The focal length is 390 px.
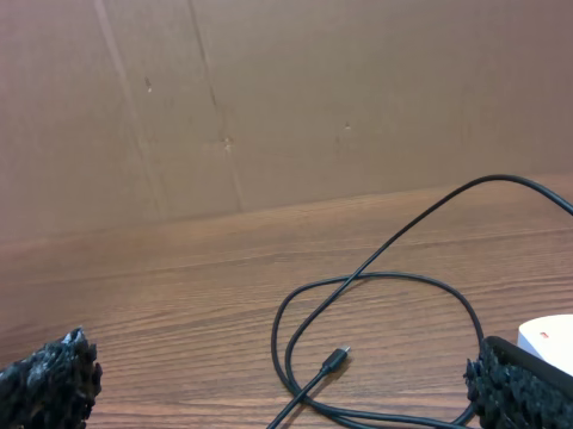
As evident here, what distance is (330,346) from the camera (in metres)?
0.349

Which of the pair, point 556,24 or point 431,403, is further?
point 556,24

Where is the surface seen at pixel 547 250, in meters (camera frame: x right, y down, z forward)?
(0.281, 0.039, 0.411)

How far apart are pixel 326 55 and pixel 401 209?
0.805 ft

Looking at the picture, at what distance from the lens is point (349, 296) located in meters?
0.406

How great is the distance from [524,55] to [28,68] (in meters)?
0.736

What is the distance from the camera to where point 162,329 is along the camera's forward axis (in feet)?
1.368

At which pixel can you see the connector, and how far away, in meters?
(334, 356), 0.320 meters

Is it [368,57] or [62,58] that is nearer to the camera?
[368,57]

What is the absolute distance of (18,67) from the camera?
608 millimetres

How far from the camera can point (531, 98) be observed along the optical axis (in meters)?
0.539

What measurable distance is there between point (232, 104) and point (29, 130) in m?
0.356

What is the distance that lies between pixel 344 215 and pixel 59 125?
490 millimetres

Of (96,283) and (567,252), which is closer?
(567,252)

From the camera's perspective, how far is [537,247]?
418 mm

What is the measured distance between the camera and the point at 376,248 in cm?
48.0

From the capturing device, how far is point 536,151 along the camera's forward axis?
0.568 meters

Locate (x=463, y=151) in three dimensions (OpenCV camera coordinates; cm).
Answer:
(26.9, -9.5, 58.2)
